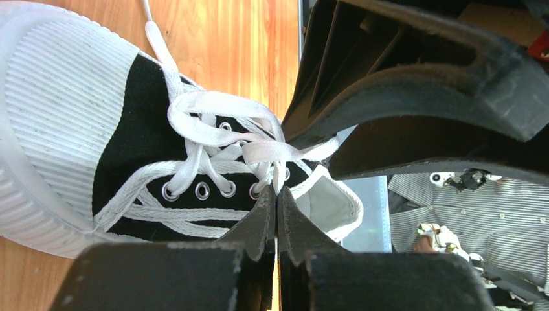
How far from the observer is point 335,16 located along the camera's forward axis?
0.105 metres

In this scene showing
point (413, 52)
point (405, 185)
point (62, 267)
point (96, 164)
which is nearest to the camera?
point (413, 52)

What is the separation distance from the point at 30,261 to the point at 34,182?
0.165 feet

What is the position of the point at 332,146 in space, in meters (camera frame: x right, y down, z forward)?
(0.024, -0.005, 0.126)

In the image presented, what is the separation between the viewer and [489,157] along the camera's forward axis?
3.87 inches

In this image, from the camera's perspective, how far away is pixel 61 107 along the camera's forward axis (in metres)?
0.093

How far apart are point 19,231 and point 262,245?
0.087 m

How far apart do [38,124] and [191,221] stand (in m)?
0.069

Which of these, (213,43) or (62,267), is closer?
(62,267)

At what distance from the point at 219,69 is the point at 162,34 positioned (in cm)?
5.5

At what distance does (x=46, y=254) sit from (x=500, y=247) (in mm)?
1037

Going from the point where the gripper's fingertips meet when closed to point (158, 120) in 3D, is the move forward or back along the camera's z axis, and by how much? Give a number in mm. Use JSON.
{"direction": "back", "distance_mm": 25}

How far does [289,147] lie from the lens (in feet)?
0.417

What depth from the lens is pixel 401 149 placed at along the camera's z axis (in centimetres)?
13.3

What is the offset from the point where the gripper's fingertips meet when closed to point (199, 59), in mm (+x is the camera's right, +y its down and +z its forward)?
(-59, -91, 61)

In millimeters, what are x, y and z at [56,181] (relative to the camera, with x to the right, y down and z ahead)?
(-73, 8, 91)

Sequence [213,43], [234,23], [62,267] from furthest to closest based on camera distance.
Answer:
[234,23] > [213,43] > [62,267]

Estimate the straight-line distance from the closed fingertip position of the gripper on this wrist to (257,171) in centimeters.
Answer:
1.5

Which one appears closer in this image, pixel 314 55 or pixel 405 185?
pixel 314 55

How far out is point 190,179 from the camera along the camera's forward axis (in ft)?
0.416

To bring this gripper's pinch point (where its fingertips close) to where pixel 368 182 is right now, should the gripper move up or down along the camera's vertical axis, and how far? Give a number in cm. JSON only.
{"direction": "down", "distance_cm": 3.7}

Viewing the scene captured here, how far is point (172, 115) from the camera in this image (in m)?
0.119

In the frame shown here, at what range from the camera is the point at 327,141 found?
0.406ft

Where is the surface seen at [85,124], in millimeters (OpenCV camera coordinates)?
(-69, -12, 99)

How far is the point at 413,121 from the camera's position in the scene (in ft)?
0.429

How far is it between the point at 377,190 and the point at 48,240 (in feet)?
2.241

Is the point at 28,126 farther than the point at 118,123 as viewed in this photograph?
No
